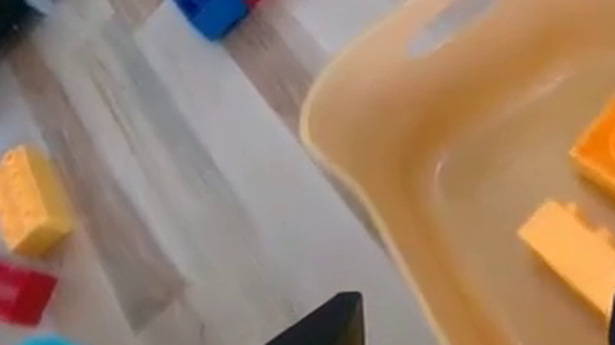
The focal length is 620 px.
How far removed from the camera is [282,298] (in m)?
0.303

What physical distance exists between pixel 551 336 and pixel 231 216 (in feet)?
0.585

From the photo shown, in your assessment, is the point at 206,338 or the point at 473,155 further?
the point at 206,338

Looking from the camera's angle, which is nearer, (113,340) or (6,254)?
(113,340)

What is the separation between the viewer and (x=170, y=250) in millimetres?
351

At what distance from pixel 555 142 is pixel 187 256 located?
200 mm

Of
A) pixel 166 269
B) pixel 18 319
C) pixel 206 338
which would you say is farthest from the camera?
pixel 18 319

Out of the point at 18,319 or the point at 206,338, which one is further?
the point at 18,319

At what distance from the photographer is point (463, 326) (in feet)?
0.741

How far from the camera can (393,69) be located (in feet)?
0.791

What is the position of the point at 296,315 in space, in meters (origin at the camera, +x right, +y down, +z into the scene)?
(-0.005, 0.068, 0.295)

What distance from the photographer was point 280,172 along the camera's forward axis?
332 mm

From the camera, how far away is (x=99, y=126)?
420mm

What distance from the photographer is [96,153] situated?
0.412 meters

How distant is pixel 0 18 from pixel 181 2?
0.177 meters

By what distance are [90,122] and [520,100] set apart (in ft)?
0.914

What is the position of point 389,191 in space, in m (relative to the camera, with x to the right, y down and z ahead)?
(0.035, 0.008, 0.257)

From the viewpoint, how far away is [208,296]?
32.6 centimetres

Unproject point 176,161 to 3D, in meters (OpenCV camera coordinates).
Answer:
(-0.072, -0.006, 0.374)

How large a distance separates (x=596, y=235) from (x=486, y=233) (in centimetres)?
6.1

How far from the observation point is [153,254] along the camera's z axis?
357 mm

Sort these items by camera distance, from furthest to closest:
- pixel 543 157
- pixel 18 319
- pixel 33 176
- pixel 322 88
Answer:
pixel 33 176 → pixel 18 319 → pixel 543 157 → pixel 322 88

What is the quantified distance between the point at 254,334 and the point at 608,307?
0.172 meters
